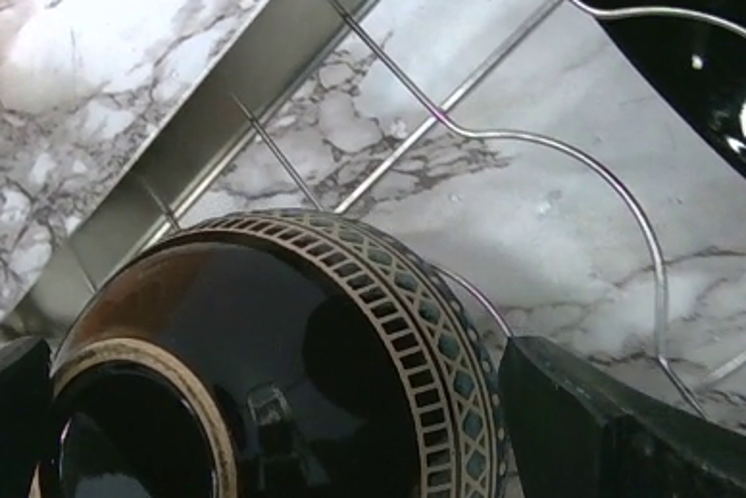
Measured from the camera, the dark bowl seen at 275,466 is 13.4 centimeters away.
